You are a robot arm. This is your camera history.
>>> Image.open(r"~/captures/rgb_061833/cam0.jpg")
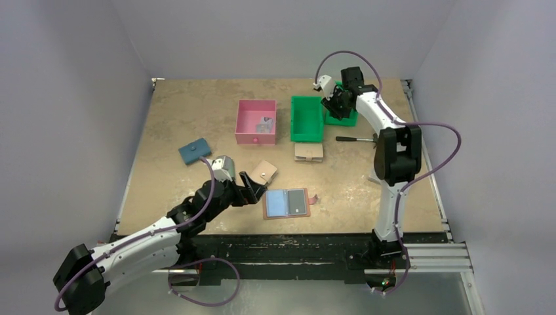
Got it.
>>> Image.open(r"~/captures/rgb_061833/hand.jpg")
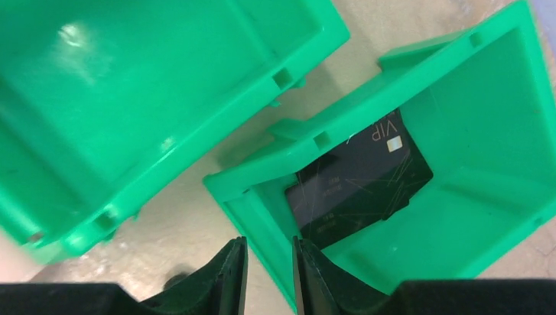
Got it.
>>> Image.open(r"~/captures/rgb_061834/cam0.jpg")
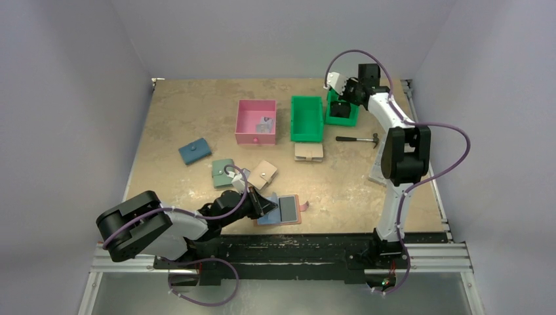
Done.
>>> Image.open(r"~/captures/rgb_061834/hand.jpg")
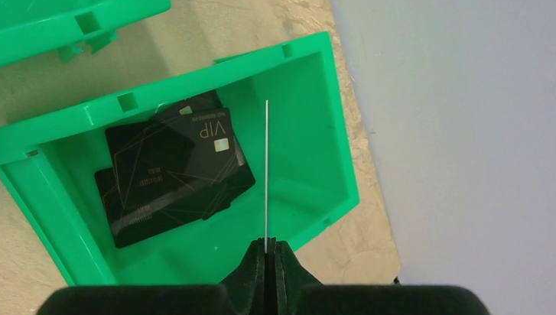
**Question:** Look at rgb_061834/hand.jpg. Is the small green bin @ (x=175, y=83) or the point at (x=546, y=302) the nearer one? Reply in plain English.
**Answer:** The small green bin @ (x=175, y=83) is nearer.

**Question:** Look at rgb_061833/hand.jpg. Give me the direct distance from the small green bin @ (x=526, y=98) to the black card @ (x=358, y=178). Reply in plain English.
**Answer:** Just about 10.6 cm.

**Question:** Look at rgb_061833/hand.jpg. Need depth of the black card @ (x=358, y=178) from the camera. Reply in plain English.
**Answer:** Estimated at 23.6 cm.

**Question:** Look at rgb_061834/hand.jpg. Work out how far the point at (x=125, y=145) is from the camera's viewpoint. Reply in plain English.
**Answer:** Depth: 20.8 cm.

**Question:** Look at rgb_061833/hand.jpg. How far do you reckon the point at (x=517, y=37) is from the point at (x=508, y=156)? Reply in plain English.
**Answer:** That's roughly 8.1 cm.

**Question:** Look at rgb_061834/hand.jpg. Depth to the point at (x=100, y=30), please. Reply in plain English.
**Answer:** Approximately 12.6 cm.

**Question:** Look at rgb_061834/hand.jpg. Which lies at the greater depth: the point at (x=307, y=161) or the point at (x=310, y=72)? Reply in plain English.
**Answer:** The point at (x=307, y=161) lies farther out.

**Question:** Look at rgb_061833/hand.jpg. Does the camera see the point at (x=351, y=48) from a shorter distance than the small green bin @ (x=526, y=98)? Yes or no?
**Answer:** No

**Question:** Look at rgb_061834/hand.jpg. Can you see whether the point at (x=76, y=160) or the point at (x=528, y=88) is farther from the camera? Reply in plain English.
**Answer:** The point at (x=528, y=88) sits farther back.

